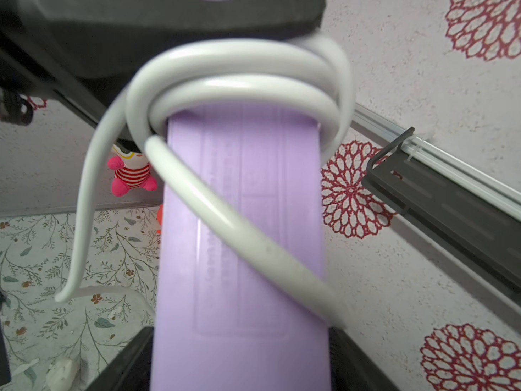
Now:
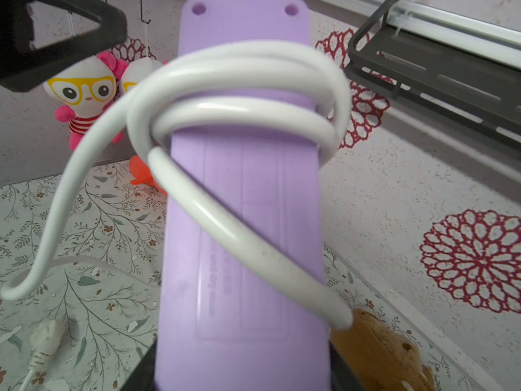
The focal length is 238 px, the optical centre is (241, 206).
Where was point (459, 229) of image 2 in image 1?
[458, 340]
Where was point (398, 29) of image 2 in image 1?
[410, 157]
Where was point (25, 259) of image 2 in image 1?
[53, 290]
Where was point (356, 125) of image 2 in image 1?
[368, 220]
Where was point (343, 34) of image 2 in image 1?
[363, 144]
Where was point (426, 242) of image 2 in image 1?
[426, 346]
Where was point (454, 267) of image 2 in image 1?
[454, 378]
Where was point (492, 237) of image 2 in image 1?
[490, 357]
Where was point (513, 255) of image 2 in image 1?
[511, 380]
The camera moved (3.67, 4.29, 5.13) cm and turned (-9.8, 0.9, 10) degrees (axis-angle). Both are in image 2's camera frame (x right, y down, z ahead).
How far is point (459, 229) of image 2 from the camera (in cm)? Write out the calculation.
In image 1: (458, 340)
Lens distortion: small, but non-square pixels can throw off triangulation
Depth by eye ≈ 41.0 cm
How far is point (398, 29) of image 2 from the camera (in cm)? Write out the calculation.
In image 1: (410, 157)
Lens distortion: small, but non-square pixels can throw off triangulation
Depth by eye ≈ 35.9 cm
